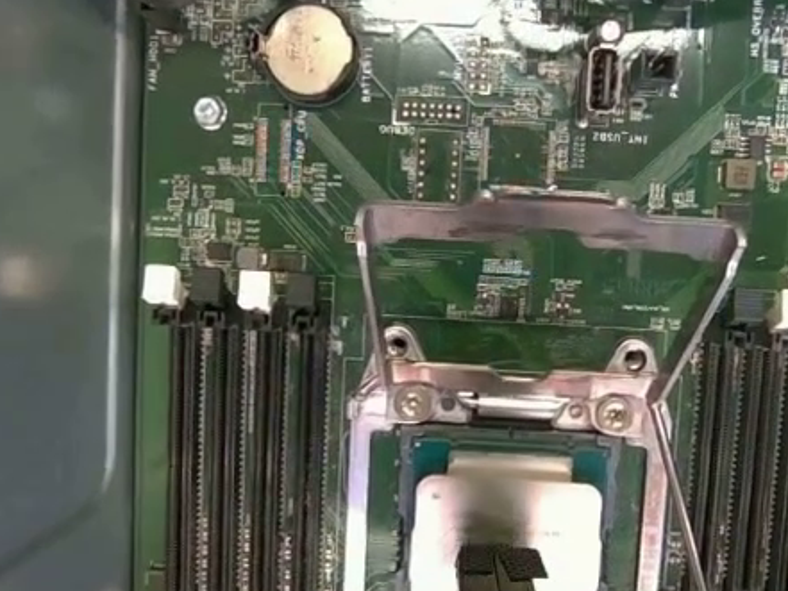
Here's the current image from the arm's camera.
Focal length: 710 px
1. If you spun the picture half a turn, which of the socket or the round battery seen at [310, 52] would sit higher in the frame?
the socket
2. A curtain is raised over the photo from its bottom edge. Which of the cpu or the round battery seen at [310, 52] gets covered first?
the cpu
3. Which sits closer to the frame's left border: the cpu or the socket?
the socket
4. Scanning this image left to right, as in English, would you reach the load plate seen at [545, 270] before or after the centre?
after
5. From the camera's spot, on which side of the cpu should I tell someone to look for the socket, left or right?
left
